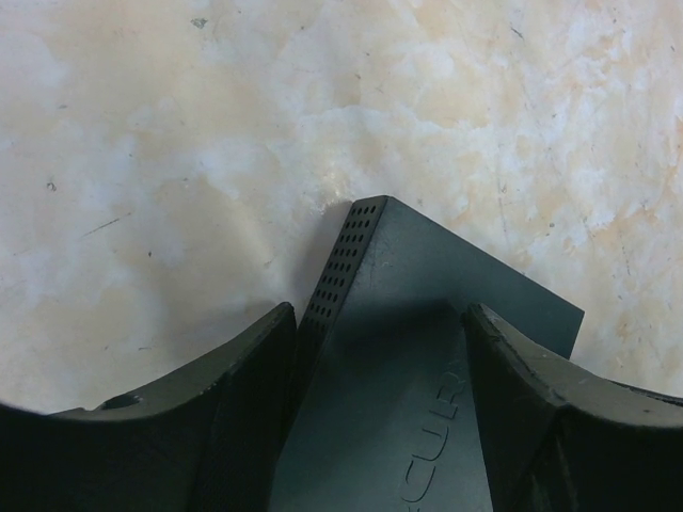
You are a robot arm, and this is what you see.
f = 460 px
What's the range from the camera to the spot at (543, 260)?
20.0 centimetres
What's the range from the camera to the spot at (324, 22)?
15.8 centimetres
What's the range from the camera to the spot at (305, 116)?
15.7 centimetres
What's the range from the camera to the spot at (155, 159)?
14.0 centimetres
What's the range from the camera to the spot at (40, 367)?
13.1 centimetres
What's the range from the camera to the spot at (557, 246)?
20.3 centimetres
